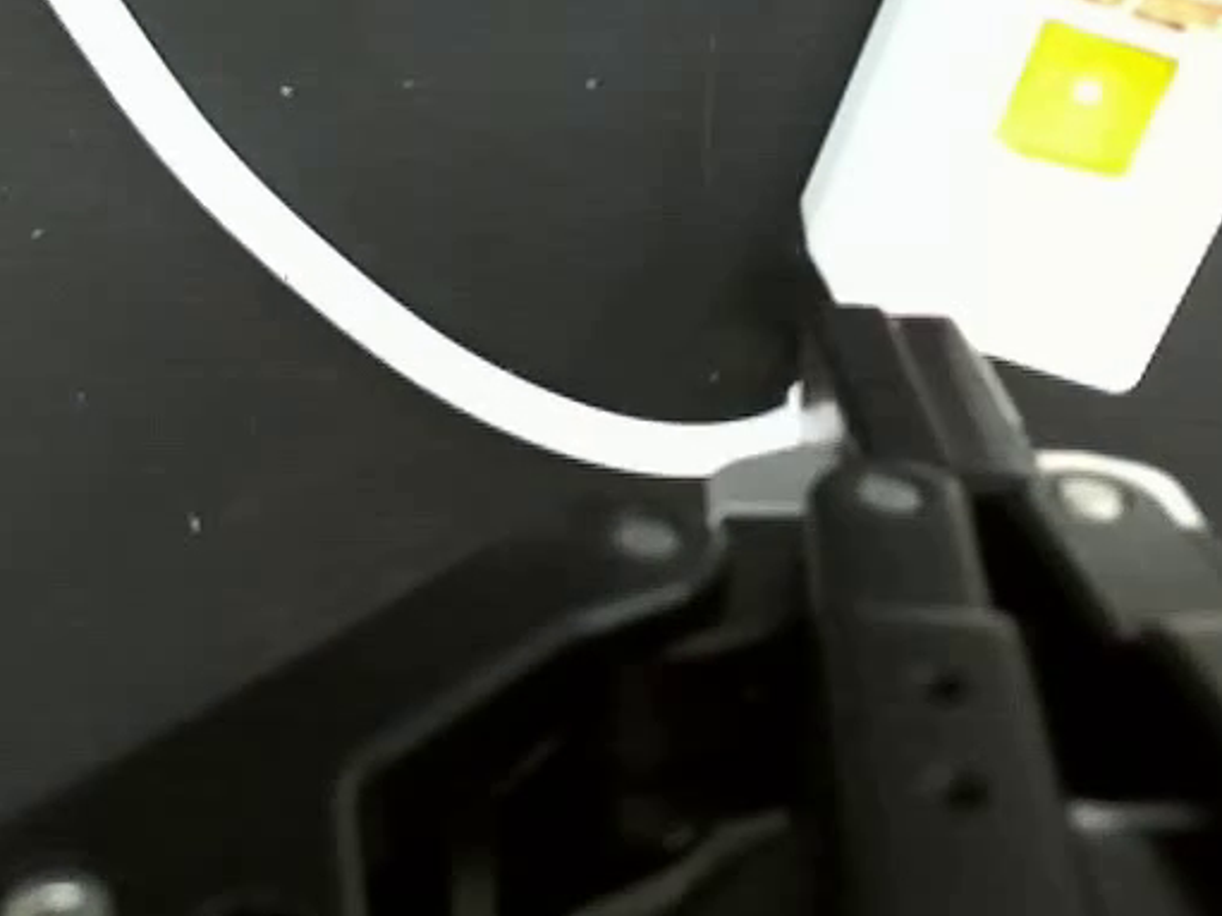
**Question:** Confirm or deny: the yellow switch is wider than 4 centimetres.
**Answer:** no

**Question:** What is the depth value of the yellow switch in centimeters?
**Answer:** 24.8 centimetres

